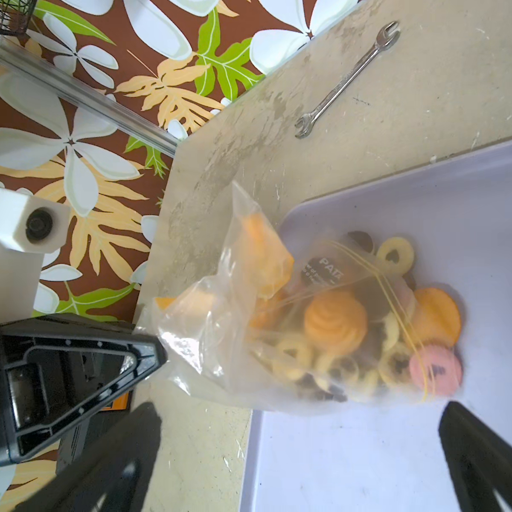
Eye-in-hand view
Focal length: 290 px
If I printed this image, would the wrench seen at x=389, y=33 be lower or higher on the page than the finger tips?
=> Higher
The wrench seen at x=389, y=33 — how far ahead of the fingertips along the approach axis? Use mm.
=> About 309 mm
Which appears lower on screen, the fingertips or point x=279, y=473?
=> Point x=279, y=473
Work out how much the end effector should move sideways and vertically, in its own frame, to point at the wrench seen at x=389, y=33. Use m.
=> 0.094 m to the right / 0.149 m up
